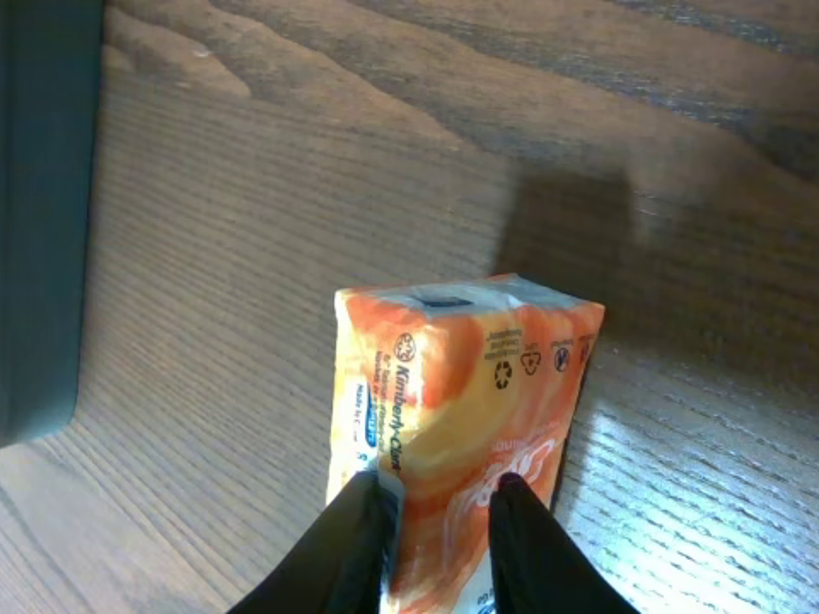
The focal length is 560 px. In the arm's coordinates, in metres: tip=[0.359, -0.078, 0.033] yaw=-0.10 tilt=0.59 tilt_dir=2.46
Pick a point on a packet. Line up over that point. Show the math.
Packet: at (463, 355)
Where the gripper would land: (425, 503)
Error right in the image ≈ 0.008 m
Error up in the image ≈ 0.028 m
Image right, in the arm's axes = (cos(yaw), sin(yaw)) = (cos(-0.10), sin(-0.10)) = (0.995, -0.100)
Image up, in the arm's axes = (-sin(yaw), cos(yaw)) = (0.100, 0.995)
Move = error right × image right + error up × image up = 0.008 × (0.995, -0.100) + 0.028 × (0.100, 0.995) = (0.011, 0.027) m
Goal = tip + move = (0.359, -0.078) + (0.011, 0.027) = (0.370, -0.051) m
Length of the move = √(0.011² + 0.027²) = 0.029 m
Lined up to begin with (within 0.02 m)? 0.029 ≥ 0.02, so no
